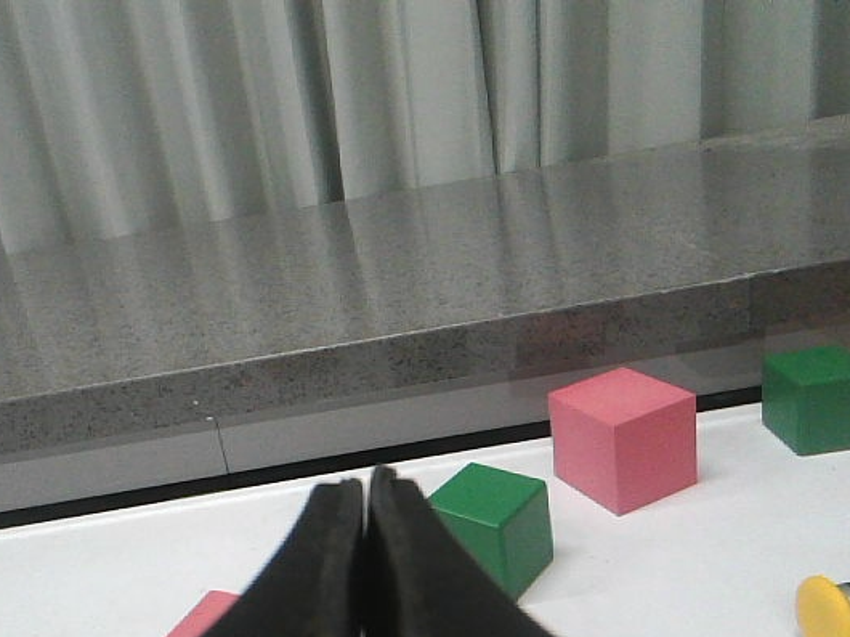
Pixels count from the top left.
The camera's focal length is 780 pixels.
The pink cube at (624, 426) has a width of 0.082 metres.
